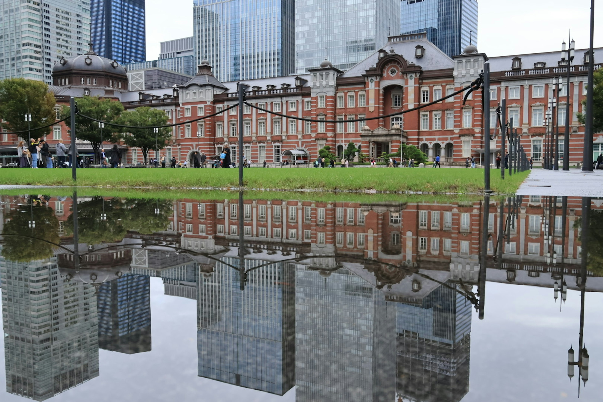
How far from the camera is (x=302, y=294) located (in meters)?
3.26

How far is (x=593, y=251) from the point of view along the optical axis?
451 cm

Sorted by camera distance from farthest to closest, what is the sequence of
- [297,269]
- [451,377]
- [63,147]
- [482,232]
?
[63,147], [482,232], [297,269], [451,377]

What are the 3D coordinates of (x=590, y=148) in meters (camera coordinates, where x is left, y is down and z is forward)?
(-15.49, -2.82, 25.33)

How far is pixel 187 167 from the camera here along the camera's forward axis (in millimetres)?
63500

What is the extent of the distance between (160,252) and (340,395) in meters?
3.11

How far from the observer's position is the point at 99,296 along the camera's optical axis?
3.19 metres

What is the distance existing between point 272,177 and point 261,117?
50.0m

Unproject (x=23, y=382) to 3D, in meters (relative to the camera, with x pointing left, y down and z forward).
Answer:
(1.23, 0.80, 2.09)

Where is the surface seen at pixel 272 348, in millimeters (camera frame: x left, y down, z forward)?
(154, 793, 2537)

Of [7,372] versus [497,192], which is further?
[497,192]

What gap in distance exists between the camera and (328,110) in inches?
2226

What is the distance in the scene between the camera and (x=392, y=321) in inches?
106

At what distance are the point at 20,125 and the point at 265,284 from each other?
58358 mm

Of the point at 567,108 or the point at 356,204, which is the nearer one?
the point at 356,204

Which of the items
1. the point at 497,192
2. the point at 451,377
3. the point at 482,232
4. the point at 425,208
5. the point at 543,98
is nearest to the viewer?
the point at 451,377

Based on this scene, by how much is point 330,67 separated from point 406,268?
54987mm

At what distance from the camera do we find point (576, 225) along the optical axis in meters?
6.28

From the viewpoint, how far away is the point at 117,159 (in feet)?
147

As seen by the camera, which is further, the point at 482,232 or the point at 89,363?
the point at 482,232

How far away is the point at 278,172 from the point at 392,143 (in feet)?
122

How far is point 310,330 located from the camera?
269cm

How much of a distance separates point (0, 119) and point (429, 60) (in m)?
50.7
